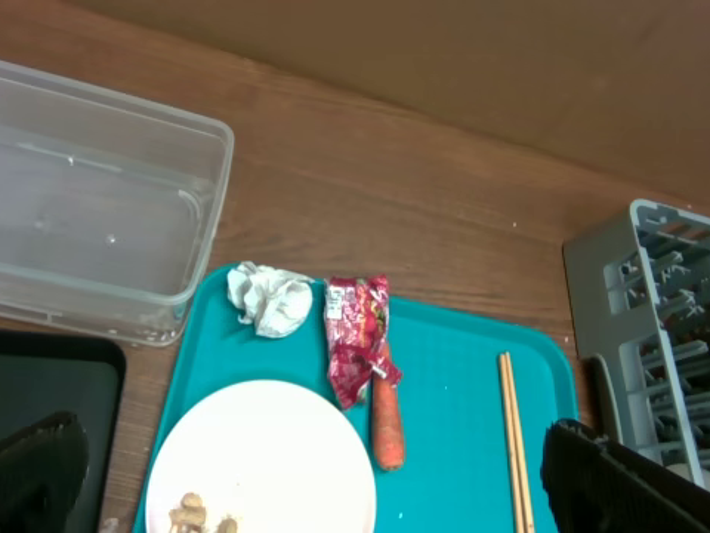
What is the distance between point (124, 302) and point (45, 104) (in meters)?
0.216

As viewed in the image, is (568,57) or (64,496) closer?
(64,496)

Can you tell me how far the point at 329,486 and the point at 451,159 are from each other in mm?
444

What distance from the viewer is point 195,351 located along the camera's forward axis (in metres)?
0.431

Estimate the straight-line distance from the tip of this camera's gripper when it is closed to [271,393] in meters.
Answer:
0.341

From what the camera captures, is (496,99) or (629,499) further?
(496,99)

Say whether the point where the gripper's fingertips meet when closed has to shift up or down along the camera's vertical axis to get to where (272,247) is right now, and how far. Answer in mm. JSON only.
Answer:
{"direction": "up", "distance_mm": 54}

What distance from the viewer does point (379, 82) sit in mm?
646

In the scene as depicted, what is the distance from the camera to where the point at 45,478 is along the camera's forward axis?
0.077m

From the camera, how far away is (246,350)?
0.449 metres

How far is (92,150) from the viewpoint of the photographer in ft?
1.540

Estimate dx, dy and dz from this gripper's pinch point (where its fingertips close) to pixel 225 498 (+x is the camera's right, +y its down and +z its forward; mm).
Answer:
(-97, 155, 288)

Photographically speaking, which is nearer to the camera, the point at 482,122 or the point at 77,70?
the point at 77,70

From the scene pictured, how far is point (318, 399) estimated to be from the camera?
1.407 ft

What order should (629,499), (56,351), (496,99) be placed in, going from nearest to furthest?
(629,499) → (56,351) → (496,99)

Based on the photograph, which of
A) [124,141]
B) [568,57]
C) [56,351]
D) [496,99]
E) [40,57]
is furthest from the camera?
[496,99]

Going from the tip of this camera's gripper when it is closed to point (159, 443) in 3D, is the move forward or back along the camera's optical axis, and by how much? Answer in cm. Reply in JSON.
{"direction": "forward", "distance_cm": 28.8}

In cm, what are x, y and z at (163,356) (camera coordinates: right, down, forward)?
(-17.4, 8.1, 42.2)

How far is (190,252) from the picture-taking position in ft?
1.554

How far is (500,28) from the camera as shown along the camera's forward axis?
1.864 ft

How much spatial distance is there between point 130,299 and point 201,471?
0.154 m

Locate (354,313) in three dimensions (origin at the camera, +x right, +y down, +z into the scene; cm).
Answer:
(-0.2, 4.6, 47.3)

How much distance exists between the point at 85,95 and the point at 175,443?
312mm

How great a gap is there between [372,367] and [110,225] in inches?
11.49

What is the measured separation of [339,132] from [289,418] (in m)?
0.365

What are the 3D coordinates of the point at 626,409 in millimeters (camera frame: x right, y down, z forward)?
(274, 145, 508)

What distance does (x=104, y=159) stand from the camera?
47.6 cm
